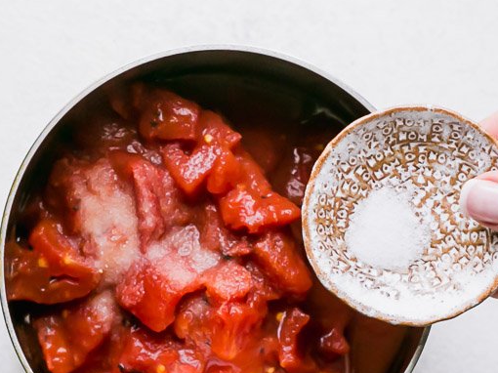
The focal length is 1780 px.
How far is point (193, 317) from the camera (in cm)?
68.6
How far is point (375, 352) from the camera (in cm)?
70.6
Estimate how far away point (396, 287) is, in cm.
66.6
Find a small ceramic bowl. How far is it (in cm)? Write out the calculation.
Position in the image: (404, 216)
Endpoints: (394, 108), (416, 324)
Size in pixels = sqrt((416 - 394)^2 + (324 - 108)^2) = 217 px
Actual size ≈ 8.1 cm
Depth = focal length * actual size / size in pixels = 1780 * 8.1 / 217 = 66.4 cm
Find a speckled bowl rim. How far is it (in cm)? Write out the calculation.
Position in the image: (311, 221)
Endpoints: (396, 106), (404, 324)
Size in pixels = sqrt((404 - 396)^2 + (324 - 106)^2) = 218 px
Actual size ≈ 8.1 cm
Depth = focal length * actual size / size in pixels = 1780 * 8.1 / 218 = 66.1 cm
